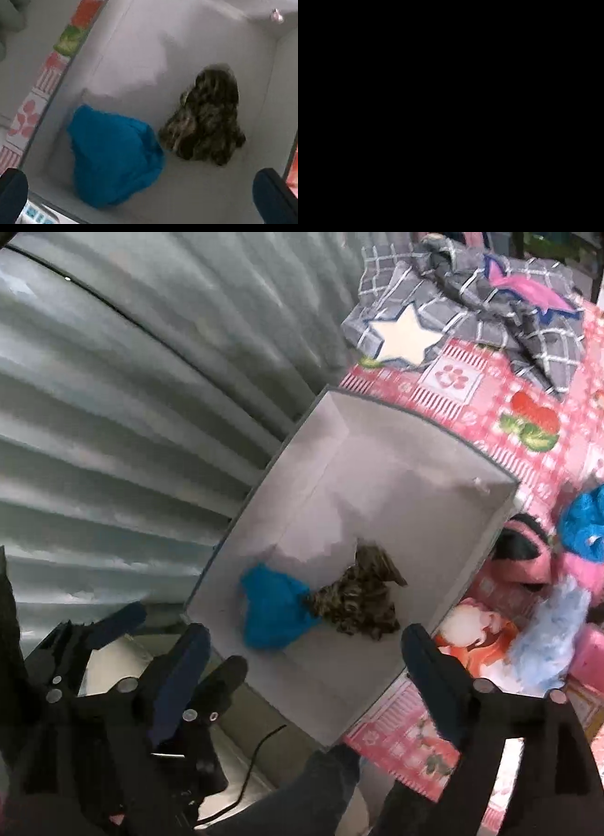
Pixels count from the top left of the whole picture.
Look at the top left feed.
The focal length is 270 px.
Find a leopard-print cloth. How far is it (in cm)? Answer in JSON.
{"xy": [205, 122], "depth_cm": 25.8}
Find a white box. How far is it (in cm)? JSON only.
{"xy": [295, 75], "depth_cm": 25.2}
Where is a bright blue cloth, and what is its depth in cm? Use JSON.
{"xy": [113, 159], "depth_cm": 23.3}
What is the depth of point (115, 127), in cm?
24.5
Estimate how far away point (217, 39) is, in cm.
32.0
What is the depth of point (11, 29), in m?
0.855
